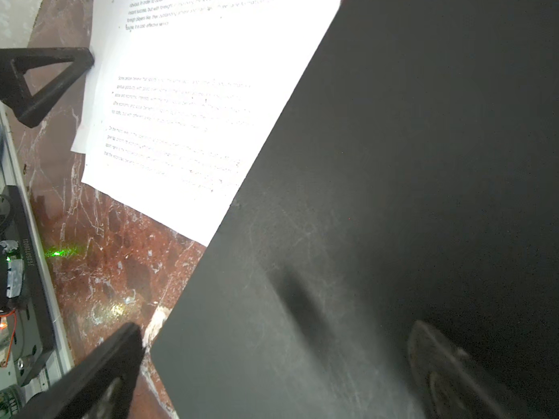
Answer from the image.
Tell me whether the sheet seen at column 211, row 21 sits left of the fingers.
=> yep
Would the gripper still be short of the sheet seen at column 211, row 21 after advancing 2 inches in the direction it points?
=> yep
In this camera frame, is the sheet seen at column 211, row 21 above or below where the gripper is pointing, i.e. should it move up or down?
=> up
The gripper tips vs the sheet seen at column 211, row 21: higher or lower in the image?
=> lower
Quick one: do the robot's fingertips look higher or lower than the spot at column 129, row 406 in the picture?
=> higher
